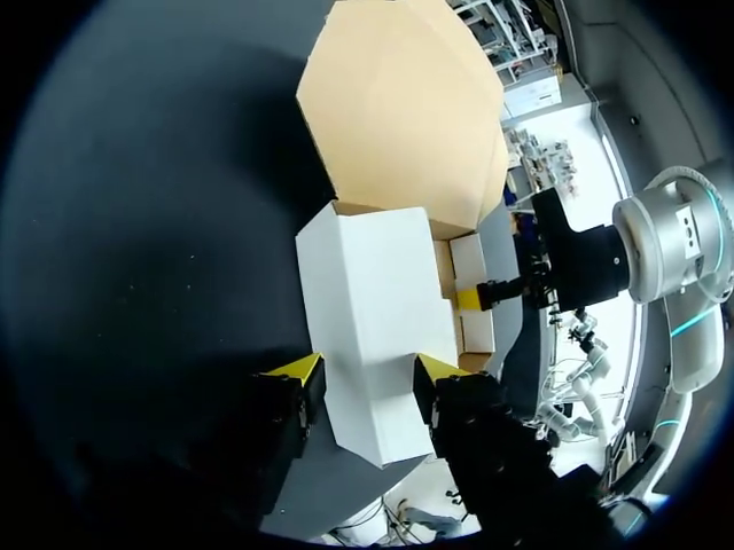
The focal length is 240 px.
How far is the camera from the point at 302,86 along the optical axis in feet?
0.236

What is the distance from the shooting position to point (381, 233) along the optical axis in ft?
0.380

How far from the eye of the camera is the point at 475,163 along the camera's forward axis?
18.5cm

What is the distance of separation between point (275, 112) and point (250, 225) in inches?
3.37

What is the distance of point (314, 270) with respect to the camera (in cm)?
12.3

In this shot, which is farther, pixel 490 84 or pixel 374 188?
pixel 490 84

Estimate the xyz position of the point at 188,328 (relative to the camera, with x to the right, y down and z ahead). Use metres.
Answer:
(-0.083, 0.027, 0.086)

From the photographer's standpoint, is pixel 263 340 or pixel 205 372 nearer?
pixel 205 372

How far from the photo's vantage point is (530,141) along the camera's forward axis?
10.742 ft

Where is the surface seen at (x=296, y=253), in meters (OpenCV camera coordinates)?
(-0.041, -0.008, 0.133)

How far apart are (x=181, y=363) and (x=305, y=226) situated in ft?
0.316

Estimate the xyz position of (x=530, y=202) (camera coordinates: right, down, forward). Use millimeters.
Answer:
(2814, -1160, 3445)

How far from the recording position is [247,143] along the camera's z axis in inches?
4.60

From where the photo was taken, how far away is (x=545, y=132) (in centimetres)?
329.5

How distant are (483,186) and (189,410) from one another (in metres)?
0.284

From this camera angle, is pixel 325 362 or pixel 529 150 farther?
pixel 529 150

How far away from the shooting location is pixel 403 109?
0.110 m

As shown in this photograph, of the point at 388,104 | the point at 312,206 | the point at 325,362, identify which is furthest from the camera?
the point at 312,206

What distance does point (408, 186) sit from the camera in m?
0.141

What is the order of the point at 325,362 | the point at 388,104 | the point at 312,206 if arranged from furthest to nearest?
the point at 312,206, the point at 325,362, the point at 388,104

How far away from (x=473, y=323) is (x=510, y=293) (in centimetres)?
6.1

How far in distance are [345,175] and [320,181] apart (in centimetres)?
5.1

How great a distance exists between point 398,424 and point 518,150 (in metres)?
4.271
